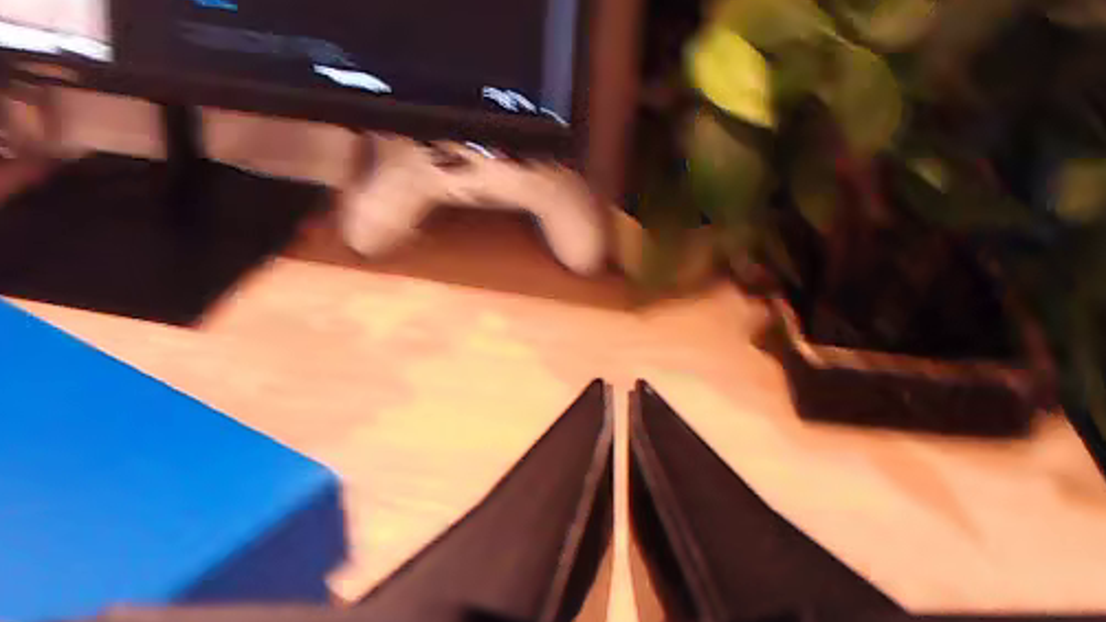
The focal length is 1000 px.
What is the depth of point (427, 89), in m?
0.489
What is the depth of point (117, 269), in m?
0.562
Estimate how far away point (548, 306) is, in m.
0.573
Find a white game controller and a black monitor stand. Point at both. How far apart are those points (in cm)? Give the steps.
White game controller: at (416, 176), depth ≈ 62.0 cm
Black monitor stand: at (117, 236), depth ≈ 59.5 cm
Difference in the image plane ≈ 17.5 cm
Depth difference = 62.0 − 59.5 = 2.5 cm
Distance = √(difference in the image plane² + depth difference²) = √(17.5² + 2.5²) = 17.7 cm
